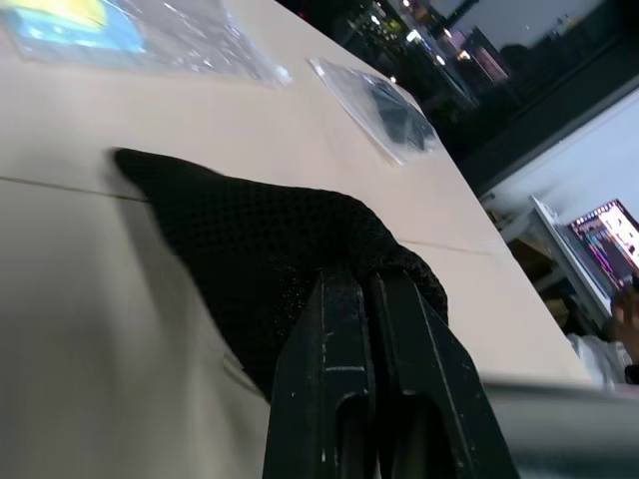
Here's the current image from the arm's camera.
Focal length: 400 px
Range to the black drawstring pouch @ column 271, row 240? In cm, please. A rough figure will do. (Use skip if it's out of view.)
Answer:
11 centimeters
